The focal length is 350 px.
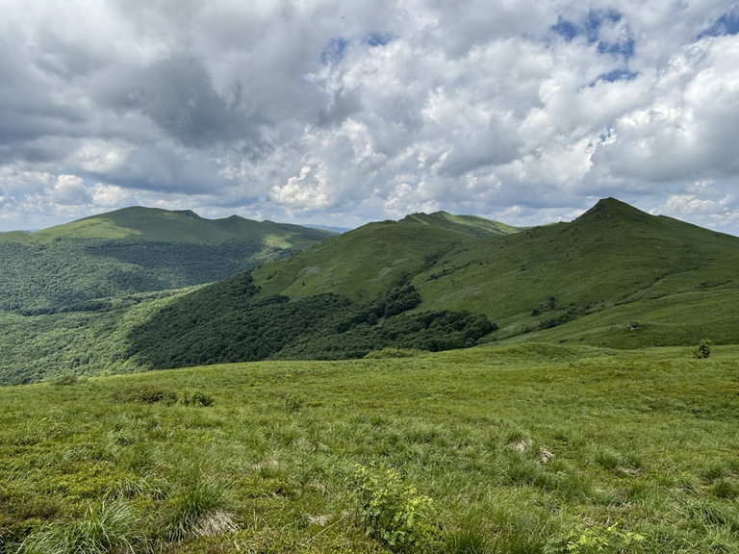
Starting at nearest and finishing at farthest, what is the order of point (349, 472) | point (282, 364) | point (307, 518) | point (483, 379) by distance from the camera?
point (307, 518) < point (349, 472) < point (483, 379) < point (282, 364)

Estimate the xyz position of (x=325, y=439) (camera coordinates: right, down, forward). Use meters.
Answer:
(-1.63, 6.02, 13.18)

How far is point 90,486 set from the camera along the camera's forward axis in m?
7.39

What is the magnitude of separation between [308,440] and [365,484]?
21.8 feet

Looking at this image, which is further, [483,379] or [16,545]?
[483,379]

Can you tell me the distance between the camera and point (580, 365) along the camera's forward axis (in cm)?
4059

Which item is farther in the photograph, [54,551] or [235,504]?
[235,504]

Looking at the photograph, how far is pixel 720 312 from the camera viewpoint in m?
68.2

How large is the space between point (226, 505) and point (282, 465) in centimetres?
326

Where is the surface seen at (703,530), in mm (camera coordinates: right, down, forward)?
(7255, 5501, 7699)

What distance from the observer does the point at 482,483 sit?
10.4 metres

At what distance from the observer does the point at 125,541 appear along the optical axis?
5441 millimetres

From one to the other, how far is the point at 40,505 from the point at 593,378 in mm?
38241

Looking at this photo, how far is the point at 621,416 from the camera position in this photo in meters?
22.5

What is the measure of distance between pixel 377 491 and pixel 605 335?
77640 mm

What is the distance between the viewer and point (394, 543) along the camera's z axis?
18.4ft

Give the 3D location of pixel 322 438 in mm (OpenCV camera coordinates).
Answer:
(-1750, 6043, 13305)

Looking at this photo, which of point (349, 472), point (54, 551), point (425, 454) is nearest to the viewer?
point (54, 551)

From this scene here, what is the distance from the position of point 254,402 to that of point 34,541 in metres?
18.6

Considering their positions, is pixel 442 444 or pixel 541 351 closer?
pixel 442 444

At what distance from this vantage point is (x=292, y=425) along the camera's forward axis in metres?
14.5

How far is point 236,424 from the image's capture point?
14.4 m

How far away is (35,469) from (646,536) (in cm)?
1289
